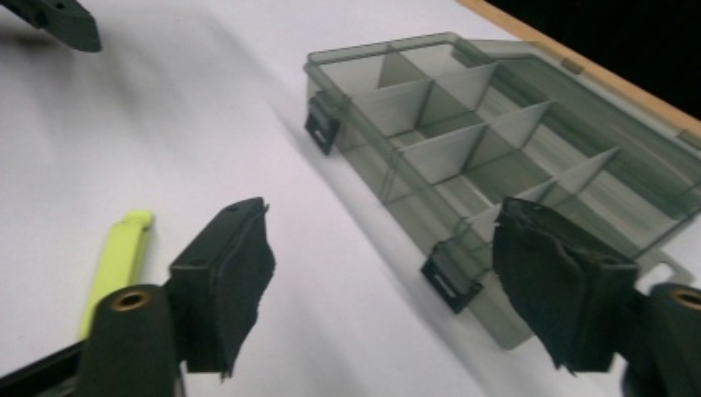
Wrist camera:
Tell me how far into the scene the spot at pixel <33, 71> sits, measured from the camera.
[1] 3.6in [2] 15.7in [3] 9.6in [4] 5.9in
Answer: 3
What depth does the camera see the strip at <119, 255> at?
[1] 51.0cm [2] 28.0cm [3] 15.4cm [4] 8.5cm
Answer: 3
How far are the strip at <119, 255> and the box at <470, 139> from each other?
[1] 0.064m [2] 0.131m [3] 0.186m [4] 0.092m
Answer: 3
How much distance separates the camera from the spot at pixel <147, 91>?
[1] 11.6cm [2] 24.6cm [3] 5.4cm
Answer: 2
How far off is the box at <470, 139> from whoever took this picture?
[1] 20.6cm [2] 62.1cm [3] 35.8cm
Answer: 1
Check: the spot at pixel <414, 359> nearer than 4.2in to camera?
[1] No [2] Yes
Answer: 1
